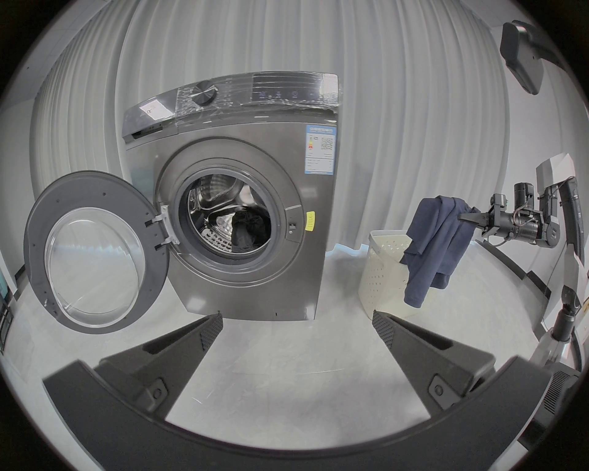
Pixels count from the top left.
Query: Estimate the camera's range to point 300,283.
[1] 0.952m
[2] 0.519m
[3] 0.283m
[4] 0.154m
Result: [2]
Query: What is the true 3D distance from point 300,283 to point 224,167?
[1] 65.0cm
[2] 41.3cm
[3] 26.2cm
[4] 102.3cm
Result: [2]
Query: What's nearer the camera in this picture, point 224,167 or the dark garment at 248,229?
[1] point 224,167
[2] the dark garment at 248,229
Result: [1]
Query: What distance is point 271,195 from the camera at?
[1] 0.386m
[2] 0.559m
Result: [1]
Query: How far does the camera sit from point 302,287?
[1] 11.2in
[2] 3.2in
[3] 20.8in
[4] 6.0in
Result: [3]
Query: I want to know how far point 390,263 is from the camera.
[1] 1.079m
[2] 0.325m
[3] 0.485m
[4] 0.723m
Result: [3]
